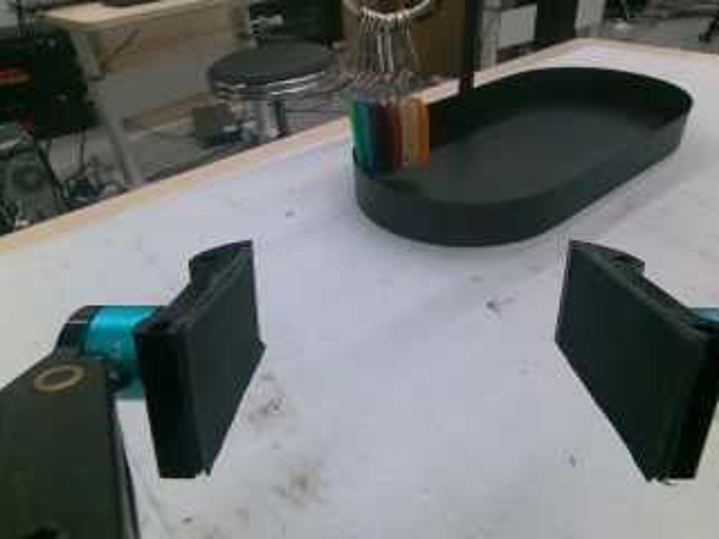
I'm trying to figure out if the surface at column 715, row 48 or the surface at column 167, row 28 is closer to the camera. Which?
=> the surface at column 167, row 28
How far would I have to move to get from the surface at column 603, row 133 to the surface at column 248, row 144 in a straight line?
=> 6.0 feet
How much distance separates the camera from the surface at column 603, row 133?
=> 1.3 feet
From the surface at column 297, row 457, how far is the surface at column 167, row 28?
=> 5.8 feet
